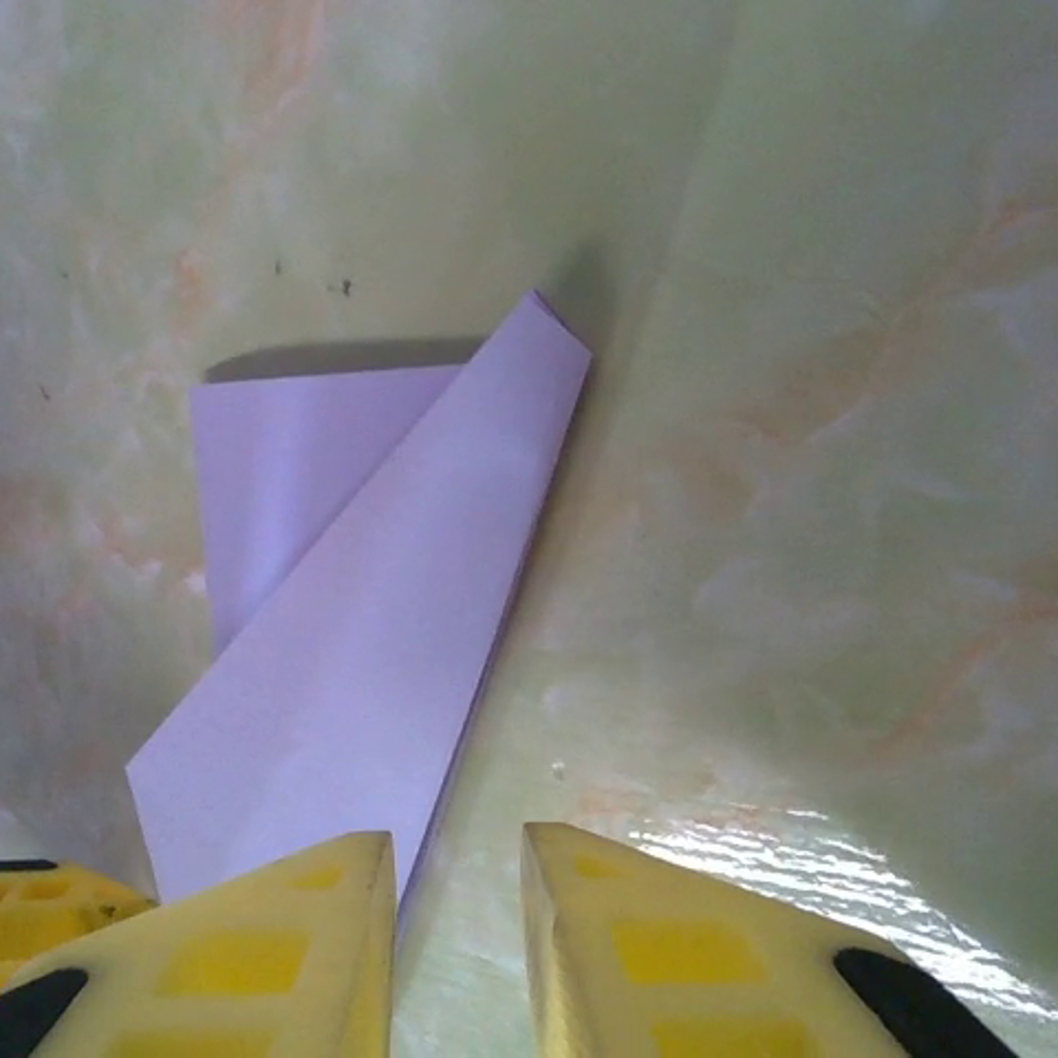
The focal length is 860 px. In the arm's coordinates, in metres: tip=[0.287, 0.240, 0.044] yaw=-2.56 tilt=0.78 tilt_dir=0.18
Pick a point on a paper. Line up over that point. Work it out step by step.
Paper: pixel (318, 728)
Going straight down, the gripper lands at: (613, 769)
Gap right in the picture ≈ -0.061 m
Gap up in the picture ≈ -0.009 m, ignoring height (the point only appears above the landing spot because of the viewpoint)
Picture right, in the arm's axes = (cos(yaw), sin(yaw)) = (cos(-2.56), sin(-2.56)) = (-0.836, -0.549)
Picture up, in the arm's axes = (-sin(yaw), cos(yaw)) = (0.549, -0.836)
Move = gap right × picture right + gap up × picture up = -0.061 × (-0.836, -0.549) + (-0.009) × (0.549, -0.836) = (0.046, 0.041) m
Goal = tip + move = (0.287, 0.240) + (0.046, 0.041) = (0.333, 0.281) m
Distance to move = √(0.046² + 0.041²) = 0.062 m
Lined up to begin with (within 0.02 m)? 0.062 ≥ 0.02, so no
